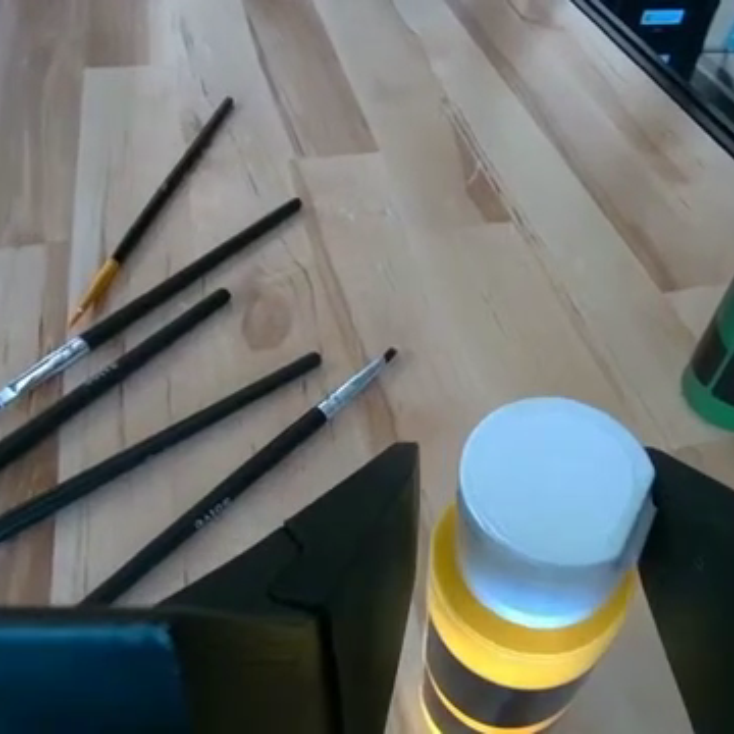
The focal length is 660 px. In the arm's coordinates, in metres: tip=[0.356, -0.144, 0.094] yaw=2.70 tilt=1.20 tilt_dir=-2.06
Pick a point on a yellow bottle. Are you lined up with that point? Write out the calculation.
Yellow bottle: pixel (539, 561)
Where the gripper would land if lowered vertically: (528, 487)
Error right in the picture: about -0.003 m
Error up in the picture: about -0.025 m
Picture right, in the arm's axes = (cos(yaw), sin(yaw)) = (cos(2.70), sin(2.70)) = (-0.904, 0.427)
Picture up, in the arm's axes = (-sin(yaw), cos(yaw)) = (-0.427, -0.904)
Move = error right * picture right + error up * picture up = -0.003 * (-0.904, 0.427) + (-0.025) * (-0.427, -0.904) = (0.013, 0.021) m
Goal = tip + move = (0.356, -0.144) + (0.013, 0.021) = (0.369, -0.123) m
Distance to move = sqrt(0.013^2 + 0.021^2) = 0.025 m
Lined up (within 0.02 m)? 0.025 >= 0.02, so no
